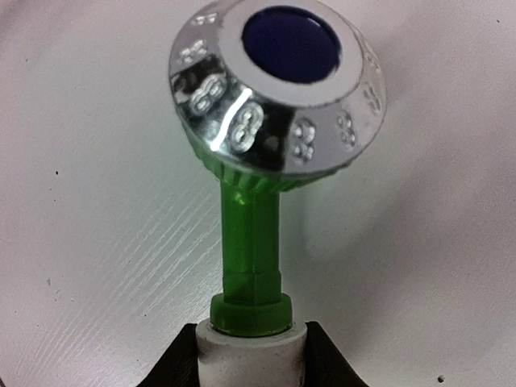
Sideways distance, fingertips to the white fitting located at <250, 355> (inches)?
left: 0.1
